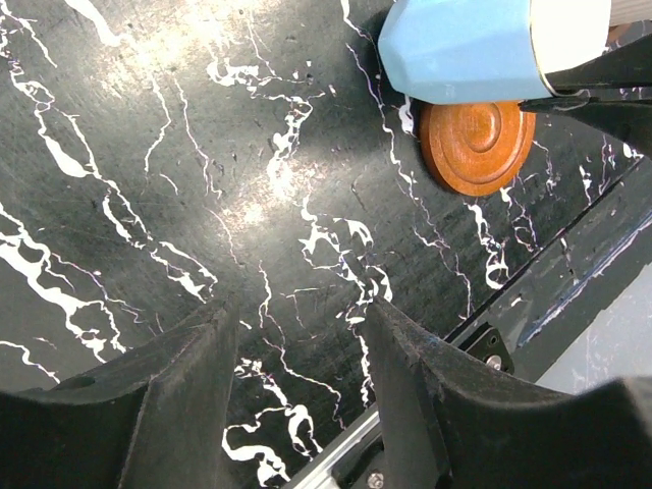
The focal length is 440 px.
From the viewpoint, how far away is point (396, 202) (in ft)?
1.108

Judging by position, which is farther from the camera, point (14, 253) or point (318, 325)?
point (318, 325)

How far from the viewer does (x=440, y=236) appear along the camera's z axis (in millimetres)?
365

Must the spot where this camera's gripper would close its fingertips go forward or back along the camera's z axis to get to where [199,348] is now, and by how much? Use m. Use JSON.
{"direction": "back", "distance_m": 0.054}

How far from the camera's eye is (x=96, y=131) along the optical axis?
237mm

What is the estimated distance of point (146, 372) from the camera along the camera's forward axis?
79 millimetres

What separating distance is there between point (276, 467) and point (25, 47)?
0.320m

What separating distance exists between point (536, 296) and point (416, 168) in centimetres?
20.1

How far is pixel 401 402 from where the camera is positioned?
9.3cm

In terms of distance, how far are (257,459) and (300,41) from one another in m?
0.298

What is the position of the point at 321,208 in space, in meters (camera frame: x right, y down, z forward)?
(-0.003, -0.025, 0.310)

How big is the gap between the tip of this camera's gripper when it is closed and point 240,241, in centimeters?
14.8

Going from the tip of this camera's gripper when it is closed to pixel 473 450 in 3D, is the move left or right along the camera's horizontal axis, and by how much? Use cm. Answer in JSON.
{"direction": "right", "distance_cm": 2.7}

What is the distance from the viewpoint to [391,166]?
12.96 inches

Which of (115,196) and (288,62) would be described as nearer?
(115,196)

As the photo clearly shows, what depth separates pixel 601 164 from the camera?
0.440 m

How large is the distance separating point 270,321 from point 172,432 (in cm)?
23.4

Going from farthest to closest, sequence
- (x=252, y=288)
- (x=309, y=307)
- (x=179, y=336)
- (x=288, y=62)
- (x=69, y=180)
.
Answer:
(x=309, y=307), (x=252, y=288), (x=288, y=62), (x=69, y=180), (x=179, y=336)

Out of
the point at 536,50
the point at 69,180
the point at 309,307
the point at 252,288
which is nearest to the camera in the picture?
the point at 536,50

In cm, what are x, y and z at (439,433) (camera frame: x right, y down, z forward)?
(1.7, 2.9, 6.8)

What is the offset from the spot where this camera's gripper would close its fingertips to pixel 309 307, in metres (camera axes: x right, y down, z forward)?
(-0.004, 0.027, 0.172)

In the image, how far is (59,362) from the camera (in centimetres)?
25.1

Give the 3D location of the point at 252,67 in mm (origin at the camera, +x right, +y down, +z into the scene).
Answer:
(-45, -108, 268)

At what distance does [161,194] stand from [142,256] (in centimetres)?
3.9

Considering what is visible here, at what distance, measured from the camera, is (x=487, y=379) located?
0.259 feet

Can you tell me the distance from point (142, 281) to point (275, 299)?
0.090 m

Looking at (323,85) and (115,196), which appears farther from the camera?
(323,85)
